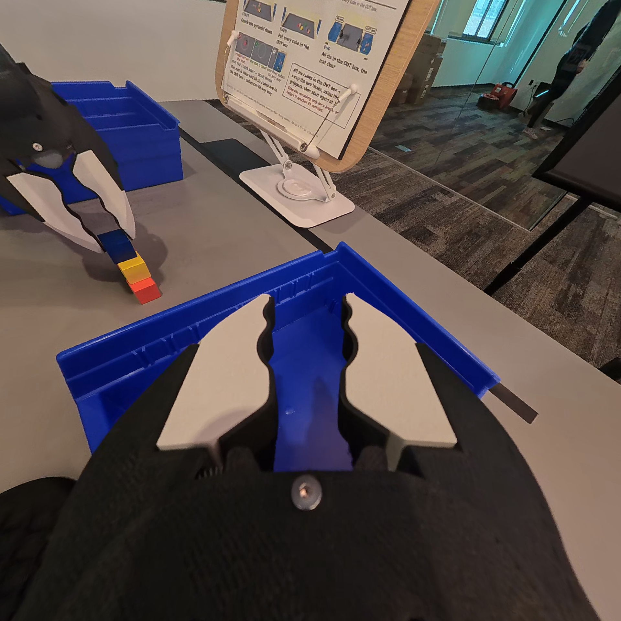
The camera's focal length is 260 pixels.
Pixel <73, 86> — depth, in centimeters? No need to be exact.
47 cm
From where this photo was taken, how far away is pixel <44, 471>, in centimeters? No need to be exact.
22 cm
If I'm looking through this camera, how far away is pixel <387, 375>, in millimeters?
81 mm
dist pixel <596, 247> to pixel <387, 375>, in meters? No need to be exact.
3.21 m
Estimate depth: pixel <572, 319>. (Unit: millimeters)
1559 mm
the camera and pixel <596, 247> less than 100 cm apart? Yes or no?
no
